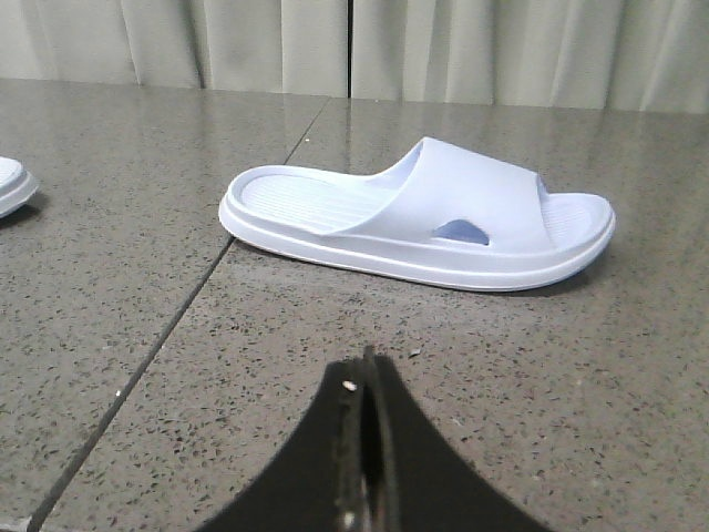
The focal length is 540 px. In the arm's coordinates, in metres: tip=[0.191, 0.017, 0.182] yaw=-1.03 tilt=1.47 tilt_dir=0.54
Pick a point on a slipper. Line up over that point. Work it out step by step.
Slipper: at (454, 216)
Spot straight below the gripper: below the picture
Error right in the picture: about 0.053 m
Error up in the picture: about 0.187 m
Picture right, in the arm's axes = (cos(yaw), sin(yaw)) = (cos(-1.03), sin(-1.03)) = (0.515, -0.857)
Picture up, in the arm's axes = (-sin(yaw), cos(yaw)) = (0.857, 0.515)
Move = error right * picture right + error up * picture up = 0.053 * (0.515, -0.857) + 0.187 * (0.857, 0.515) = (0.188, 0.051) m
New position = tip + move = (0.191, 0.017) + (0.188, 0.051) = (0.379, 0.068) m
Distance to move = sqrt(0.188^2 + 0.051^2) = 0.195 m
Lined up before the move (within 0.02 m)? 0.195 >= 0.02, so no
